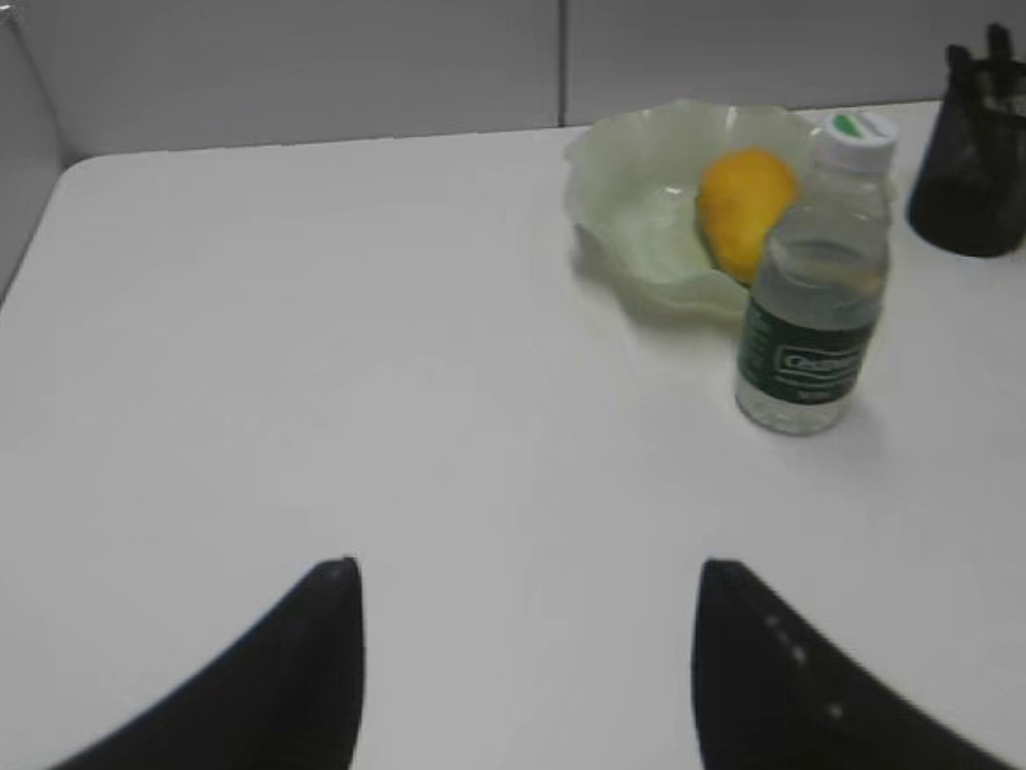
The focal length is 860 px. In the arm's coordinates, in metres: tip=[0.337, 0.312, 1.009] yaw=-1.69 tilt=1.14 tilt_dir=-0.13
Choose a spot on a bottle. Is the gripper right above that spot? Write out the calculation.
Bottle: pixel (809, 299)
Where the gripper would land: below the image
Gap right in the image ≈ 0.145 m
Gap up in the image ≈ 0.263 m
Image right, in the arm's axes = (cos(yaw), sin(yaw)) = (cos(-1.69), sin(-1.69)) = (-0.119, -0.993)
Image up, in the arm's axes = (-sin(yaw), cos(yaw)) = (0.993, -0.119)
Move = gap right · image right + gap up · image up = 0.145 · (-0.119, -0.993) + 0.263 · (0.993, -0.119) = (0.244, -0.175) m
New position = tip + move = (0.337, 0.312) + (0.244, -0.175) = (0.581, 0.137) m
Length of the move = √(0.244² + (-0.175)²) = 0.300 m
Lined up (within 0.02 m)? 0.300 ≥ 0.02, so no
